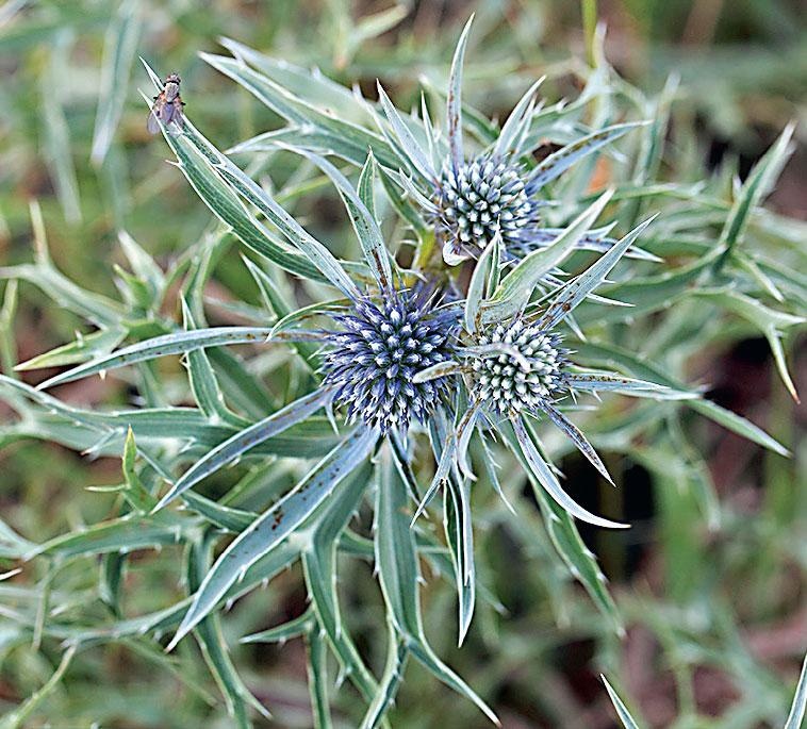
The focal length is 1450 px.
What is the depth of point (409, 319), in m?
0.15
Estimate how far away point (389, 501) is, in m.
0.17
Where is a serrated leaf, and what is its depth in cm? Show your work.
Location: (163, 350)
Edges: (39, 384), (269, 329)
Size in pixels = √((269 - 39)² + (384 - 329)²) = 236 px
Physical size ≈ 2.5 cm
Depth = focal length × physical size / size in pixels = 1450 × 2.5 / 236 = 15.4 cm
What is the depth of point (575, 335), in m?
0.18
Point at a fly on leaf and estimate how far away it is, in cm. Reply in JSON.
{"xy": [166, 105], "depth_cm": 14.6}
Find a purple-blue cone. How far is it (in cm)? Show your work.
Location: (389, 358)
Edges: (353, 421), (421, 291)
Size in pixels = √((421 - 353)² + (421 - 291)²) = 147 px
Physical size ≈ 1.6 cm
Depth = focal length × physical size / size in pixels = 1450 × 1.6 / 147 = 15.8 cm
